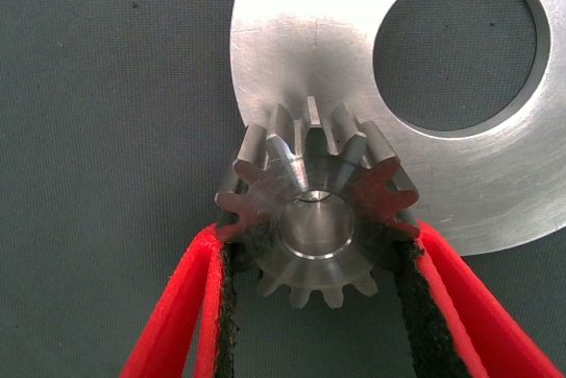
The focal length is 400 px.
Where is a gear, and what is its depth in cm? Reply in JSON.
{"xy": [312, 231], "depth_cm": 8.6}
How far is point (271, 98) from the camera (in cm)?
12.3
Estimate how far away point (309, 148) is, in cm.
7.7
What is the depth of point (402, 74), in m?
0.125
